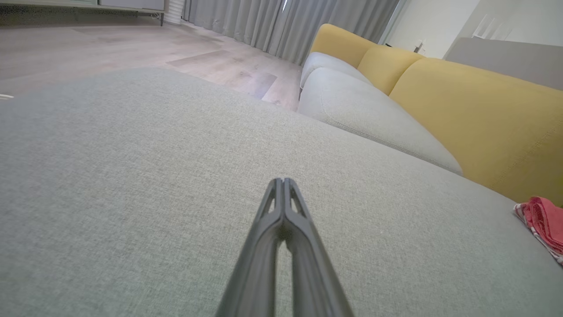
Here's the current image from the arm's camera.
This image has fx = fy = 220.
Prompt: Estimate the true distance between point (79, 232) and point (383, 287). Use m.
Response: Around 0.237 meters.

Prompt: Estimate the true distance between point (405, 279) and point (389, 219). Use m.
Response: Around 0.071 meters.

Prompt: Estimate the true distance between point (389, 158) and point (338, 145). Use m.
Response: Around 0.109 meters.

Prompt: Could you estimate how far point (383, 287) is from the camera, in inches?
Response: Close to 7.1 inches.

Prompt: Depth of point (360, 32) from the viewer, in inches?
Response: 122.9 inches or so.

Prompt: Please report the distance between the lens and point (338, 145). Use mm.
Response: 363 millimeters.

